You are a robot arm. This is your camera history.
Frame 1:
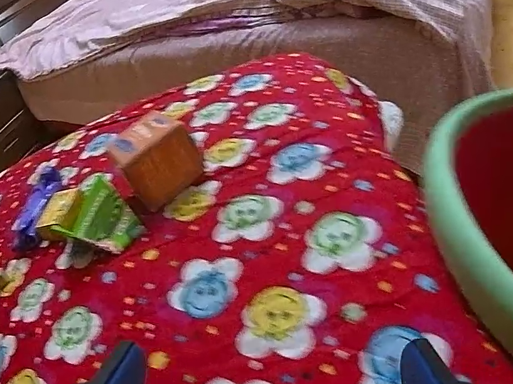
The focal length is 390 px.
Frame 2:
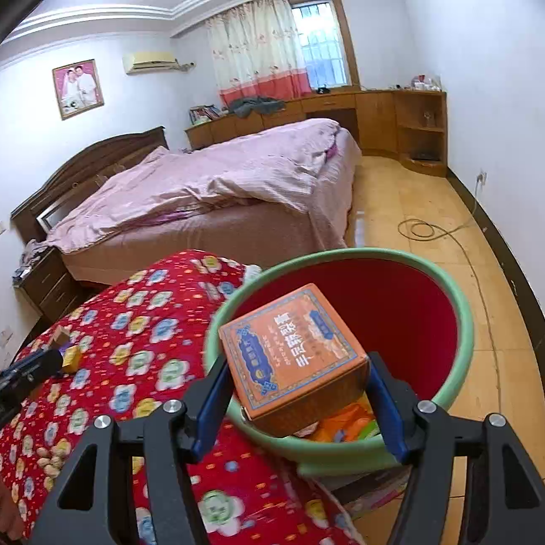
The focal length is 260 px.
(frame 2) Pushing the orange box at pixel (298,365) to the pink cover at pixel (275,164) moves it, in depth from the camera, farther
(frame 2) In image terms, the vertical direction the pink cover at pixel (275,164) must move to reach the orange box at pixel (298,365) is down.
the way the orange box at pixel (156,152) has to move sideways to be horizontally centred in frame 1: right.
